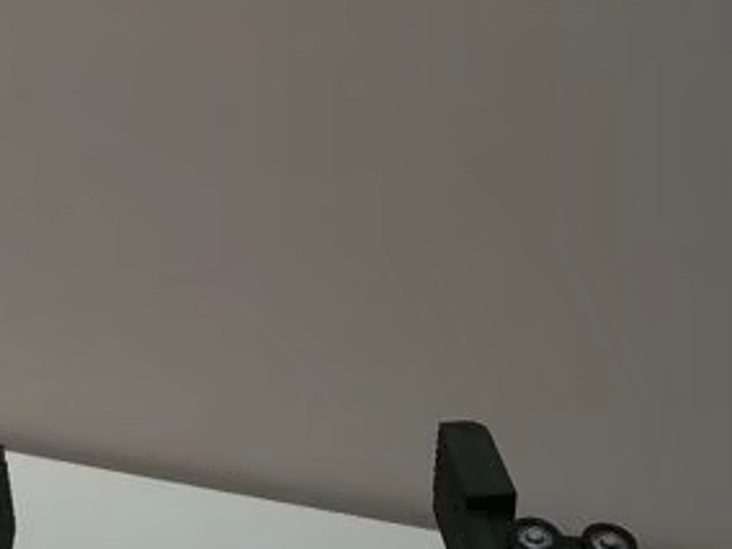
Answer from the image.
<question>Checking: how far is point (395, 251) from my camera right now? Use centimeters. Number only.</question>
<answer>39.6</answer>
<question>Point (460, 155) is how far from the camera? Use centimeters. Number only.</question>
<answer>37.5</answer>
<question>Could you estimate how far point (94, 338) is from the camera? Use centimeters. Number only.</question>
<answer>42.5</answer>
<question>Work out how far point (176, 202) is from point (94, 338). Use centimeters. Number only.</question>
<answer>7.8</answer>
<question>Distance between point (460, 155) and point (568, 344) please
Use centimeters. Number only.</question>
<answer>9.0</answer>
<question>What's the camera depth reading for point (344, 14)? Use centimeters. Number only.</question>
<answer>34.9</answer>
